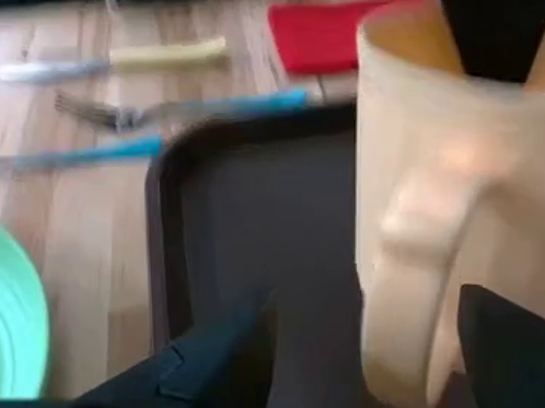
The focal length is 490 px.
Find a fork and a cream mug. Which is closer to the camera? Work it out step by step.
Fork: pixel (118, 118), depth ≈ 41.7 cm
Cream mug: pixel (518, 178), depth ≈ 10.7 cm
Depths: 10.7 < 41.7
Closer: cream mug
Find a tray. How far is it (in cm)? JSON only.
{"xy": [252, 178], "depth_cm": 37.3}
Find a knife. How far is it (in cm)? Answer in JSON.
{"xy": [143, 57], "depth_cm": 46.1}
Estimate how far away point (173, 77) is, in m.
0.453
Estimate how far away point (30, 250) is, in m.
0.333
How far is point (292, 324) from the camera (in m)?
0.300
